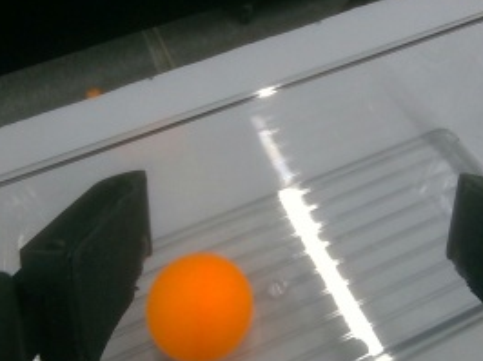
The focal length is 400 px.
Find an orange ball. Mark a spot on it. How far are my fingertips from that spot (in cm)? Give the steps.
Where the fingertips would meet: pixel (293, 187), depth ~ 11.2 cm
Orange ball: pixel (200, 307), depth ~ 13.9 cm
Ahead = object depth - fingertip depth = 13.9 - 11.2 = 2.7 cm
Right of the fingertips ~ -3.1 cm
Down from the fingertips ~ 4.4 cm
Distance = sqrt(ahead**2 + right**2 + down**2) = sqrt(2.7**2 + (-3.1)**2 + 4.4**2) = 6.0 cm
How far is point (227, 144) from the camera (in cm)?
22.4
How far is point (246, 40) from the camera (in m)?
1.296
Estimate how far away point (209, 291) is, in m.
0.141
